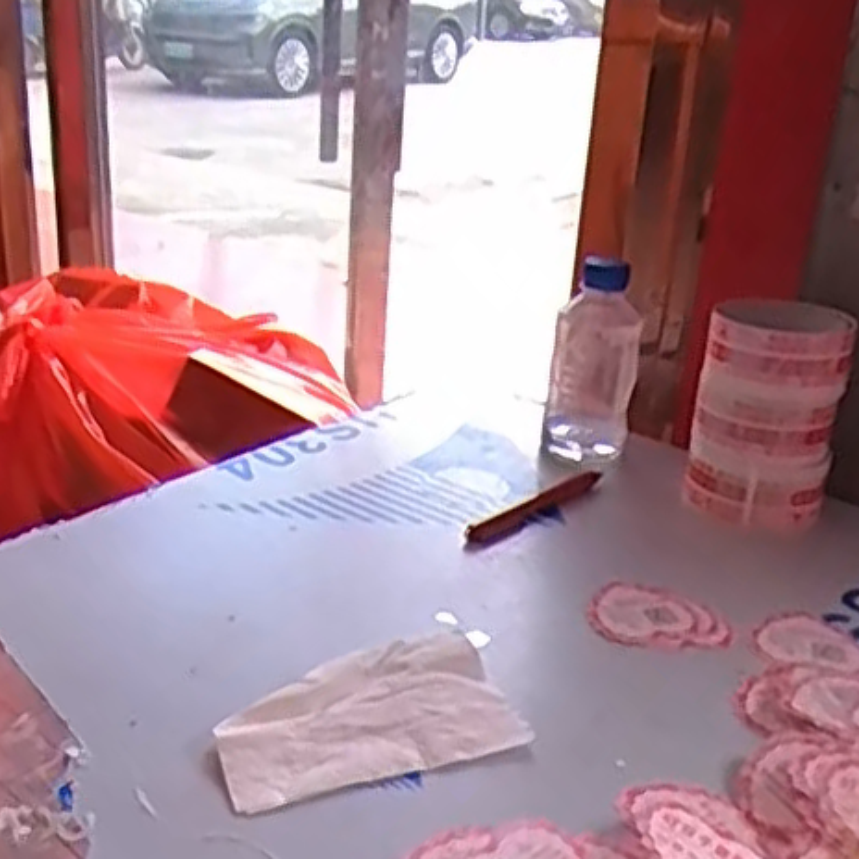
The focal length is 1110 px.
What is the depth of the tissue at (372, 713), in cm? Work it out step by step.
Edges: (217, 762), (503, 692)
Real size ≈ 13.8 cm
Apparent size = √((503 - 217)² + (762 - 692)²) = 294 px
Distance = focal length × real size / apparent size = 1110 × 13.8 / 294 = 52.1 cm
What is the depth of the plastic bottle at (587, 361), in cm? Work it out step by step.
Edges: (607, 257), (580, 466)
Real size ≈ 15.4 cm
Apparent size = √((607 - 580)² + (466 - 257)²) = 211 px
Distance = focal length × real size / apparent size = 1110 × 15.4 / 211 = 81.0 cm
